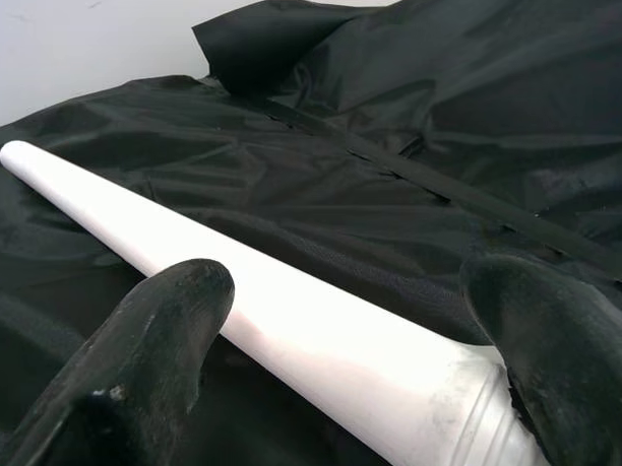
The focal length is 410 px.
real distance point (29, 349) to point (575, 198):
8.4 in.
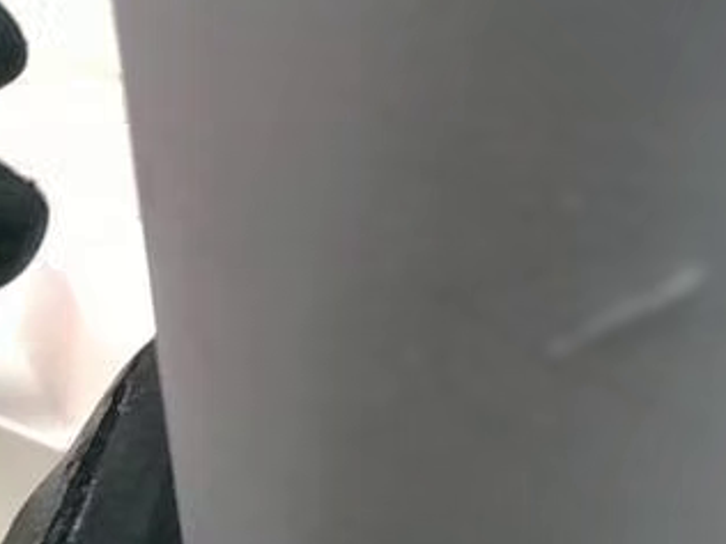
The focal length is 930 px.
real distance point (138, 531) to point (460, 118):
1.4 in.
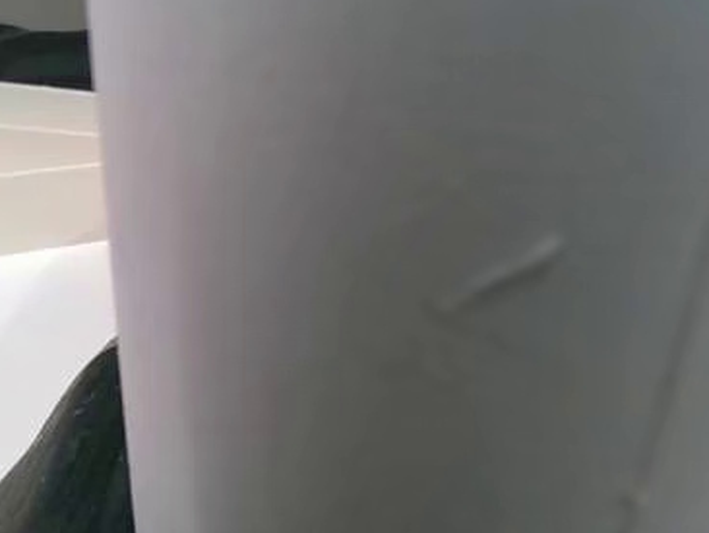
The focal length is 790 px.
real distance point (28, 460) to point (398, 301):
1.5 in.
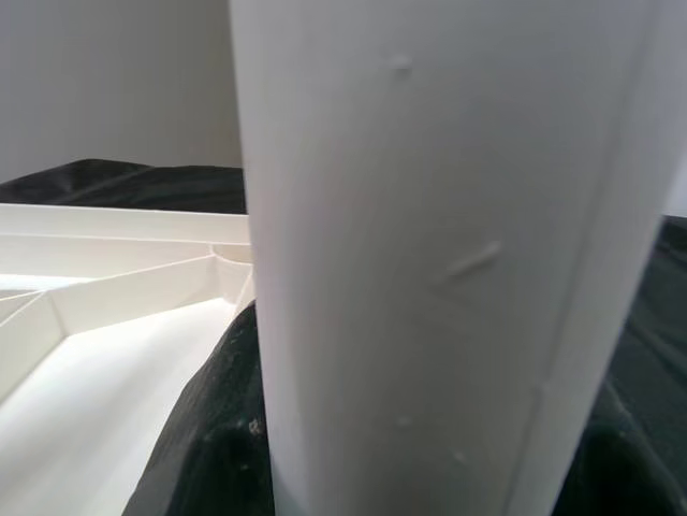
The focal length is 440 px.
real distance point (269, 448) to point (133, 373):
6.6 in.
